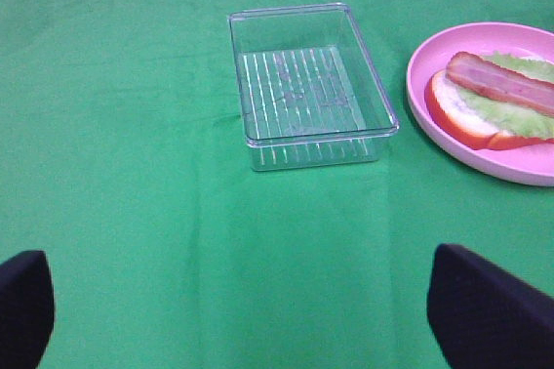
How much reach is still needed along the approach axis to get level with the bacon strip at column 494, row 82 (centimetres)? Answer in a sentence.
The bacon strip at column 494, row 82 lies ahead of the gripper tips, along the gripper axis, by 35.7 cm.

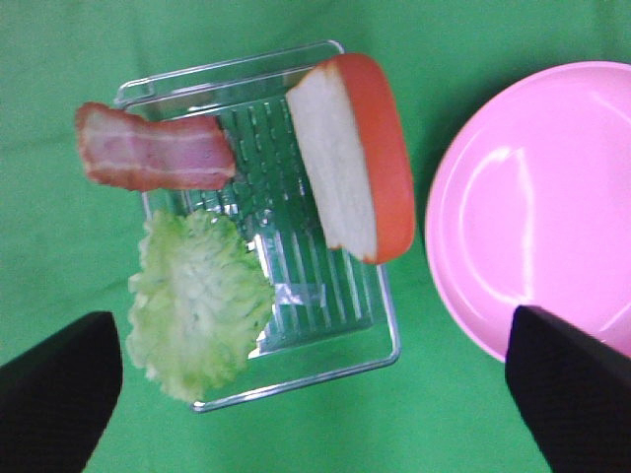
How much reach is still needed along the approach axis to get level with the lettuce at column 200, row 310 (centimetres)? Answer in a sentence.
The lettuce at column 200, row 310 lies ahead of the gripper tips, along the gripper axis, by 17.1 cm.

